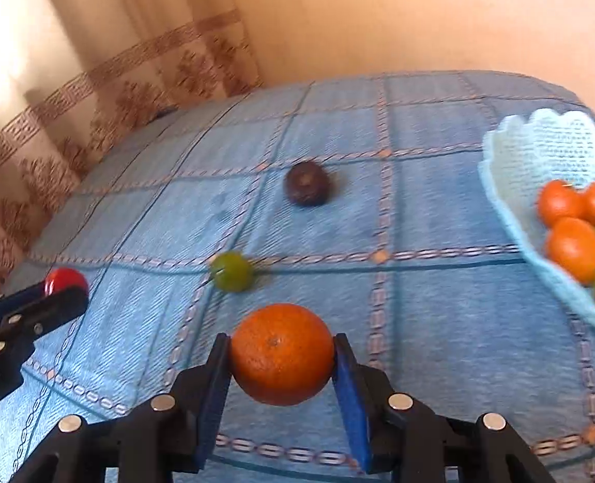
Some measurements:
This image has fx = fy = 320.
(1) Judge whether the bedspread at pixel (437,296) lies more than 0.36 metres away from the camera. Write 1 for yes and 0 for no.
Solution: 0
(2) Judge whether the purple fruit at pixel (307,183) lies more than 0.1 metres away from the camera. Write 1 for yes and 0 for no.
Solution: 1
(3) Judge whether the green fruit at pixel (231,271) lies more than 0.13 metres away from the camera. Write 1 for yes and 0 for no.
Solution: 1
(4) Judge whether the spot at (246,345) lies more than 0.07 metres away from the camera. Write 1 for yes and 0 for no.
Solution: 1
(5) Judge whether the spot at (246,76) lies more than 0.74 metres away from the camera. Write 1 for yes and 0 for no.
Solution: 1
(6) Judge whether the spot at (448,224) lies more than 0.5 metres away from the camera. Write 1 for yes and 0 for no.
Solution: 0
